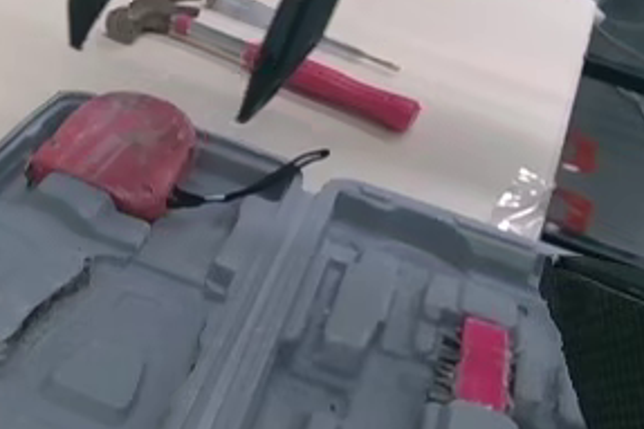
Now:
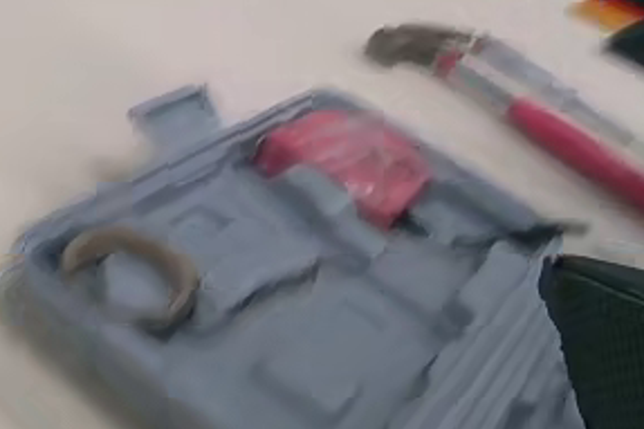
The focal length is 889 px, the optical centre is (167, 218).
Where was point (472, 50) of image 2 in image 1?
[205, 5]
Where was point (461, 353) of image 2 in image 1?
[226, 311]
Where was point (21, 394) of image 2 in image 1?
out of view
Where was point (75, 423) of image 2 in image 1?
out of view
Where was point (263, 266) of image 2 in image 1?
[35, 285]
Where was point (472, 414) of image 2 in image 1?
[242, 367]
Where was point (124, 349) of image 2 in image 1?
out of view
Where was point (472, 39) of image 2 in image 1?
out of view
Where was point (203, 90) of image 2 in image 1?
out of view
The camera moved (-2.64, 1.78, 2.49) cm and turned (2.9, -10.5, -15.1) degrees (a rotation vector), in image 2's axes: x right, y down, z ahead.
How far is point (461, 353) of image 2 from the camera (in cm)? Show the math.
Match in image 1: (226, 311)
Lens distortion: small
Without the rotation = (226, 311) rotated by (-2.9, 10.5, 15.1) degrees = (359, 394)
Shift in x = 359 − 461 = -102 px
Pixels from centre = 359 − 167 = 192 px
Depth = (focal length × move right − pixels from centre × move ahead) ÷ shift = (889 × (-2.64) − 192 × 2.49) ÷ (-102) = (-2346.96 − 478.08) ÷ (-102) = -2825.04 ÷ (-102) = 27.7 cm
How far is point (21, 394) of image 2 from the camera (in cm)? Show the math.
Match in image 1: out of view, so can't triangulate
Depth ≈ 22.2 cm
